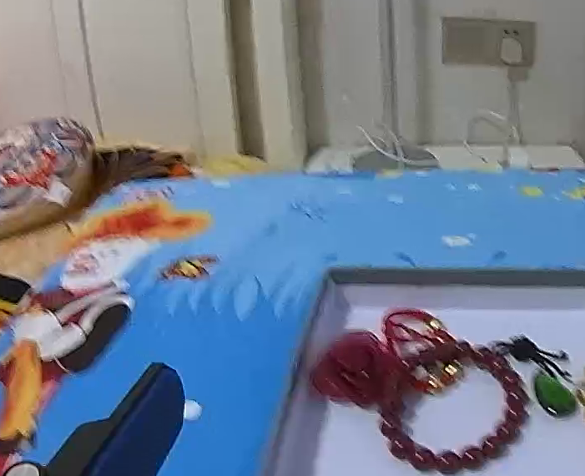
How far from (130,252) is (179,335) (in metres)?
0.119

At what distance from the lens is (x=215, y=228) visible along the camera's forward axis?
1.430 ft

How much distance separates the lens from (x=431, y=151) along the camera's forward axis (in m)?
0.925

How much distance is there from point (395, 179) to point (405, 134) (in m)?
0.512

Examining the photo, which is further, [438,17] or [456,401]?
[438,17]

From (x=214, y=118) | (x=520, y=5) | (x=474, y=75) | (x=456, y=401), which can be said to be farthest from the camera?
(x=214, y=118)

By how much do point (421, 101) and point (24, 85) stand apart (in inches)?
34.62

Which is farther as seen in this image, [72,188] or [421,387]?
[72,188]

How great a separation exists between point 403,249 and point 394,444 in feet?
0.622

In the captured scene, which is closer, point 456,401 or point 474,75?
point 456,401

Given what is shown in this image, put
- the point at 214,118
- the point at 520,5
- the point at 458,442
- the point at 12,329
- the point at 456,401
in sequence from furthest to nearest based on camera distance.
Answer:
1. the point at 214,118
2. the point at 520,5
3. the point at 12,329
4. the point at 456,401
5. the point at 458,442

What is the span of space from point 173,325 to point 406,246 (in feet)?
0.605

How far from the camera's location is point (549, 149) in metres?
0.876

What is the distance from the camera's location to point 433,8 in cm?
83.3

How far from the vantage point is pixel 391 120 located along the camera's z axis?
34.23 inches

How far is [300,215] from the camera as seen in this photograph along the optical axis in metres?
0.435

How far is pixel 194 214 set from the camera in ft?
1.517

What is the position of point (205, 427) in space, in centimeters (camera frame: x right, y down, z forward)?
(-5.0, 10.2, 26.6)

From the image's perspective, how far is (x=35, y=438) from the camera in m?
0.266

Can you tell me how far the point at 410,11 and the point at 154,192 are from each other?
1.954ft

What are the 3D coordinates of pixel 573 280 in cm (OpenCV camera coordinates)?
(17.4, 2.8, 28.6)

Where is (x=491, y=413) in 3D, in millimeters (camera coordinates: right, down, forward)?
(100, 93, 242)

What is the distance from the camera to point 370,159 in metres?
0.878
